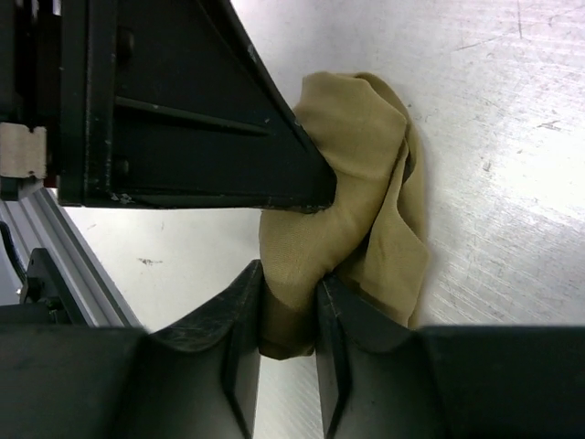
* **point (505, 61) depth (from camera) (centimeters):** 11.7
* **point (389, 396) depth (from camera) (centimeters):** 4.8
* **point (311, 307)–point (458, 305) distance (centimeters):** 5.0
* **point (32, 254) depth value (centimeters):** 36.8
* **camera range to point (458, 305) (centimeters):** 12.0
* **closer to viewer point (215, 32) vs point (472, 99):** point (215, 32)
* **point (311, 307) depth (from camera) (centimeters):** 12.8
